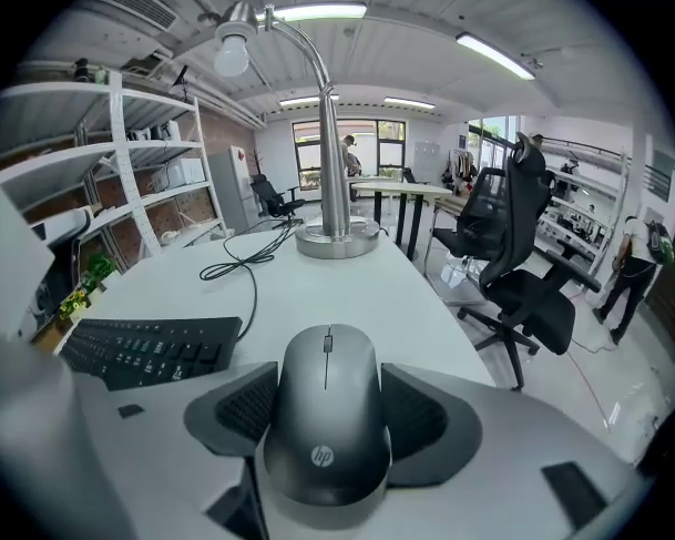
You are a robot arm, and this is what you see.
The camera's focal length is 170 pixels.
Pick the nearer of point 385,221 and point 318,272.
Looks like point 318,272.

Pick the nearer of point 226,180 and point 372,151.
Looks like point 226,180.

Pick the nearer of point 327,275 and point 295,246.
Looks like point 327,275.

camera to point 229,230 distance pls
It's 1.8 m away.

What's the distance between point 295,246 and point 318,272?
~0.1 m

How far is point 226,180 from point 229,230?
About 0.9 m, straight-line.

